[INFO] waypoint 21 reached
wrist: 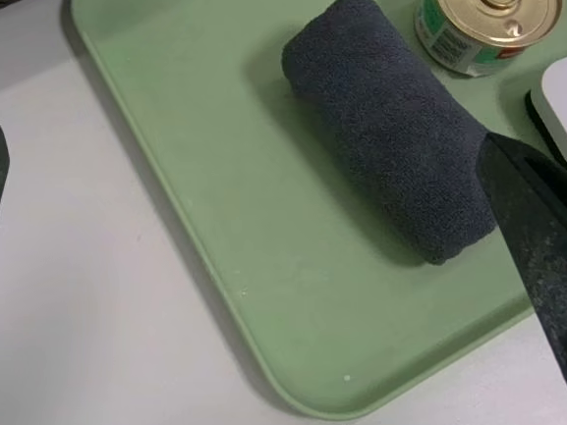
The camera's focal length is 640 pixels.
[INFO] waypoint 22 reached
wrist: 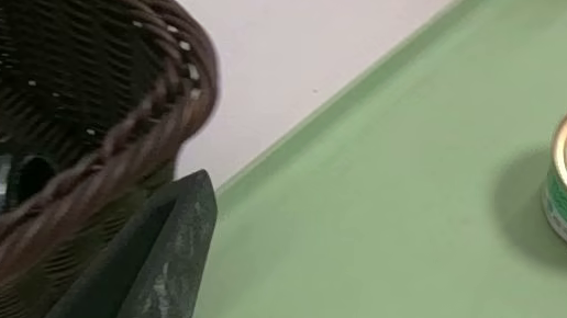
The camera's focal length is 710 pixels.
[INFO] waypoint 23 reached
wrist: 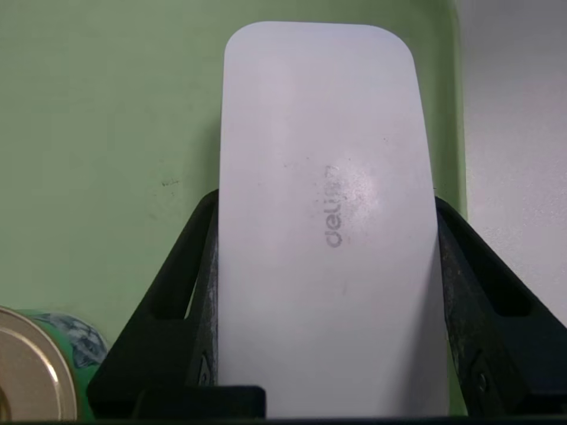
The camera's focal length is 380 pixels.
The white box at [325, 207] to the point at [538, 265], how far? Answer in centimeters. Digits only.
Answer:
9.8
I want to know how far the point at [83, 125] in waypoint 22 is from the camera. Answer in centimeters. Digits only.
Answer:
33.2
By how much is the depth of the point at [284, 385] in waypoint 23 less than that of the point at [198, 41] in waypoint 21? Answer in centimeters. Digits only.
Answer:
23.7
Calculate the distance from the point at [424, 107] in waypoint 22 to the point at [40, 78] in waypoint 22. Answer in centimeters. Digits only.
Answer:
17.2
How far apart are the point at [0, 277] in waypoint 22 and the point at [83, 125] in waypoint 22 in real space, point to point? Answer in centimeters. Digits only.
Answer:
13.6
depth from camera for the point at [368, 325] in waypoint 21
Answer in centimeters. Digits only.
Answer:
30.8
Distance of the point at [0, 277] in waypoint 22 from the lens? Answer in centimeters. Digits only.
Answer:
20.4
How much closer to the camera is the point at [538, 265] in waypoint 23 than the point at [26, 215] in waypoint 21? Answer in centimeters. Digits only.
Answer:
15.1
